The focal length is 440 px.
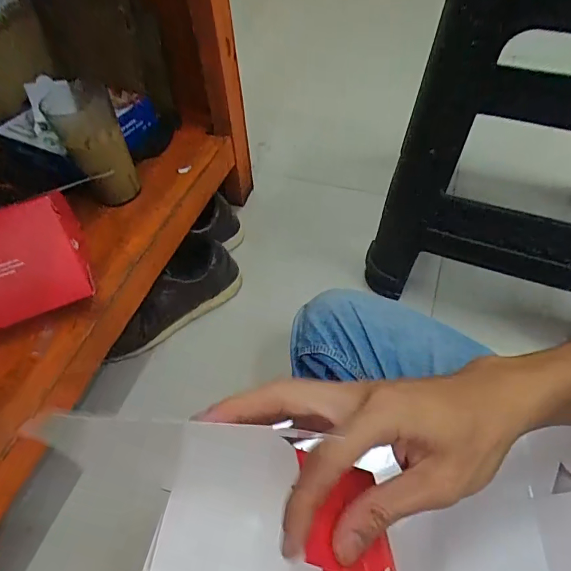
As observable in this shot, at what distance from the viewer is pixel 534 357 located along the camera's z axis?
0.935 feet

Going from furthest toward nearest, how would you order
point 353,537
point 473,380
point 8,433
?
1. point 8,433
2. point 473,380
3. point 353,537

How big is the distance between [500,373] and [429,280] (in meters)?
0.374

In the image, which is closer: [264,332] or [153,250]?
[153,250]

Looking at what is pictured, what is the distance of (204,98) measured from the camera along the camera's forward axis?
0.685m

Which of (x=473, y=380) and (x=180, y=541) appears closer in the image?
(x=473, y=380)

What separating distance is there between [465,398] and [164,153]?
52.9 centimetres

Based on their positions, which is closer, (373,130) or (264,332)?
(264,332)

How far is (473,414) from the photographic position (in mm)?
236

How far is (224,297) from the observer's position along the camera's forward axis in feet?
2.200

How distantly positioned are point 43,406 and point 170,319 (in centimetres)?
21.7

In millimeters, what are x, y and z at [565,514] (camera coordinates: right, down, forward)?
(218, 179, 346)

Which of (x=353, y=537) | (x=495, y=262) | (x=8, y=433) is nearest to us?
(x=353, y=537)

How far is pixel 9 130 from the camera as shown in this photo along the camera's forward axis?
0.632 metres

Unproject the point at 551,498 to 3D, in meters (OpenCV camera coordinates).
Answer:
(0.213, 0.171, 0.355)

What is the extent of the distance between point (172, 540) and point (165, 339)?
1.201 ft

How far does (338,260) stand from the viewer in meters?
0.681

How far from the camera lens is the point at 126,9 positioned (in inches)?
24.27

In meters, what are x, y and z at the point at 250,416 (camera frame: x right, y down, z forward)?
(-0.019, 0.070, 0.236)

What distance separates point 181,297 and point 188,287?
0.019 metres

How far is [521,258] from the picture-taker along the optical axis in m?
0.505

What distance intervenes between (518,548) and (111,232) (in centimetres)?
53.9

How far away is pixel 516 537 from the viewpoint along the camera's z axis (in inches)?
13.90
